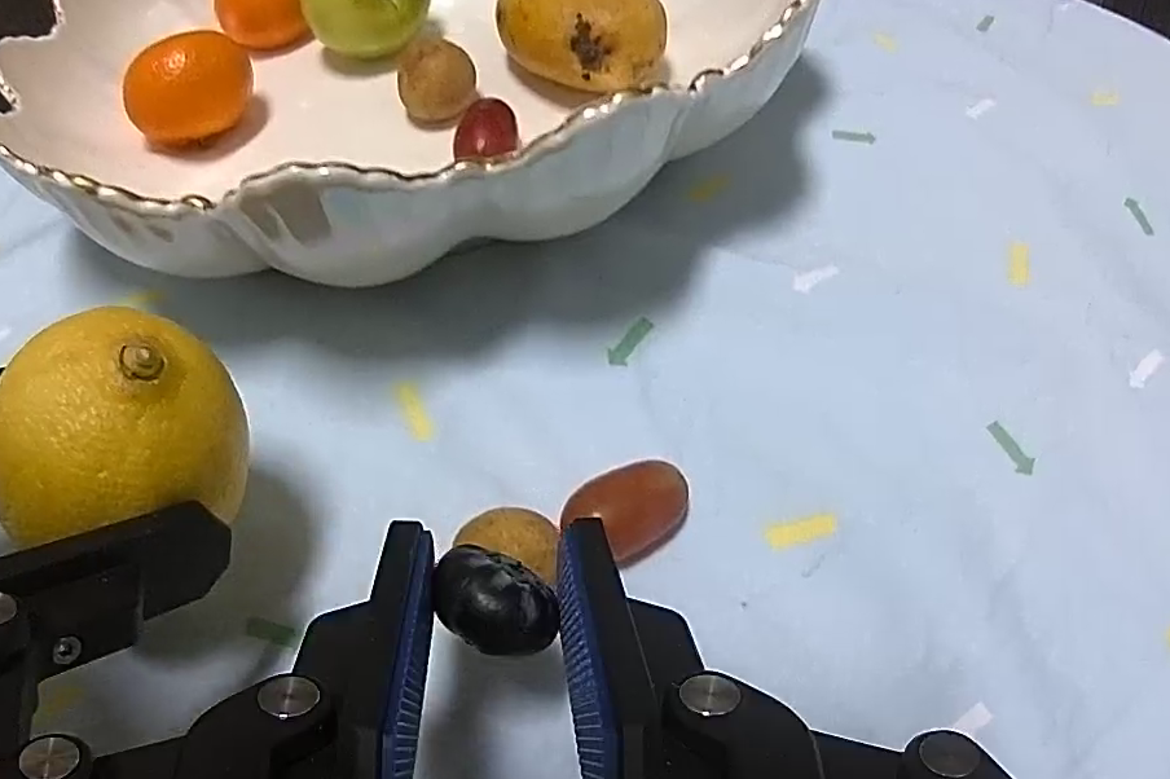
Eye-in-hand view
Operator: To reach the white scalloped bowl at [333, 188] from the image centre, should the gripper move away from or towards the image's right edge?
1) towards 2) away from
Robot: 2
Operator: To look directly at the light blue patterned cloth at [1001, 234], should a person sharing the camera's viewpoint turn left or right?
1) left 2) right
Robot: 2
